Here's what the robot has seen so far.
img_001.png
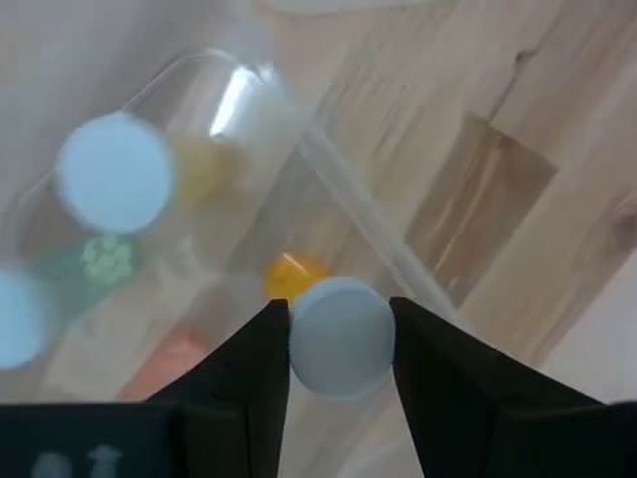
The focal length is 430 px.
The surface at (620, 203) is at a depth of 162 millimetres.
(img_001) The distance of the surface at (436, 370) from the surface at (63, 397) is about 173 millimetres.
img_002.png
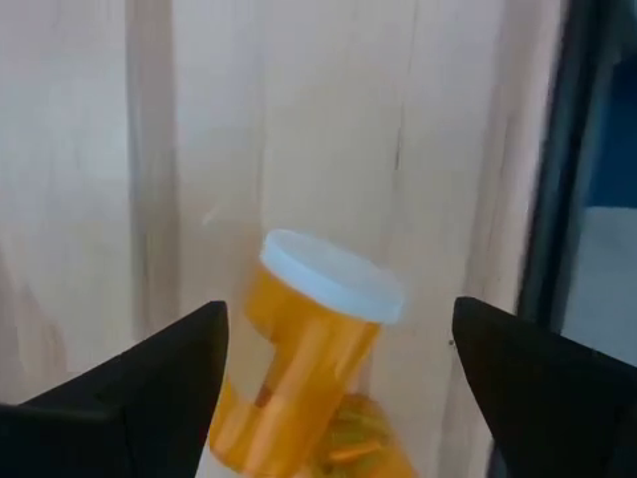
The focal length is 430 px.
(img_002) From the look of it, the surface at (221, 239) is 144 millimetres from the camera.
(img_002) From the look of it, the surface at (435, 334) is 164 millimetres from the camera.
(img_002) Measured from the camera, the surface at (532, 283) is 163 millimetres away.
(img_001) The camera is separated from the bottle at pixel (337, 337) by 89 millimetres.
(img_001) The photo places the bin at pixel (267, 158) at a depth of 158 millimetres.
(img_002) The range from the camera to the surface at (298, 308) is 122 millimetres.
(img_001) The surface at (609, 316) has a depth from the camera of 172 millimetres.
